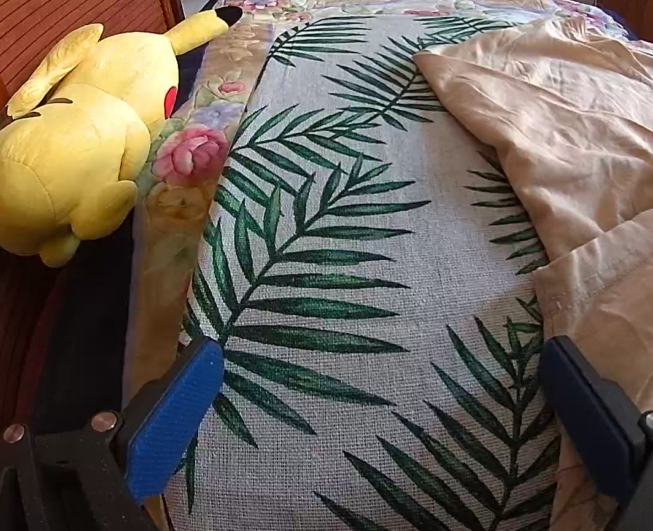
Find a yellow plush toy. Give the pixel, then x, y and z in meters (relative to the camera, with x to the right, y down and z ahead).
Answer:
(77, 145), at (-0.277, -0.121, 0.334)

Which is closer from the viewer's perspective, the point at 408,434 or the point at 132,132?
the point at 408,434

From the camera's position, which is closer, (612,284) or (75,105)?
(612,284)

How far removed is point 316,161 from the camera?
16.4 centimetres

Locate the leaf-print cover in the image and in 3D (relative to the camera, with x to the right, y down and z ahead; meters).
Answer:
(341, 255), at (0.005, -0.004, 0.136)

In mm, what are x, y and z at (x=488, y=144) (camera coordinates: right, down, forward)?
(71, -53, 151)

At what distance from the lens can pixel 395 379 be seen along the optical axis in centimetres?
11.1

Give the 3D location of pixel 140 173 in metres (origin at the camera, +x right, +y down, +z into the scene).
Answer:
(-0.262, -0.121, 0.473)

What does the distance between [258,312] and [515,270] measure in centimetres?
9.2

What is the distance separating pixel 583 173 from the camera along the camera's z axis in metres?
0.13

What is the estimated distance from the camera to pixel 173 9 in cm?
88.0

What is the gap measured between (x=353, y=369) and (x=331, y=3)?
46.00 inches

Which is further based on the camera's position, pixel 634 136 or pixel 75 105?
pixel 75 105

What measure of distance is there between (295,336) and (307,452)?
3.8 centimetres

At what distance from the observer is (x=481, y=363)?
0.11m

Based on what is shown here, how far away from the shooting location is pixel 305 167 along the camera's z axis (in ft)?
0.53

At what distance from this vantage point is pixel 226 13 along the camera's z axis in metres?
0.54

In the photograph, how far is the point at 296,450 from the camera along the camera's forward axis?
102mm

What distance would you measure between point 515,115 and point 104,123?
1.398 ft
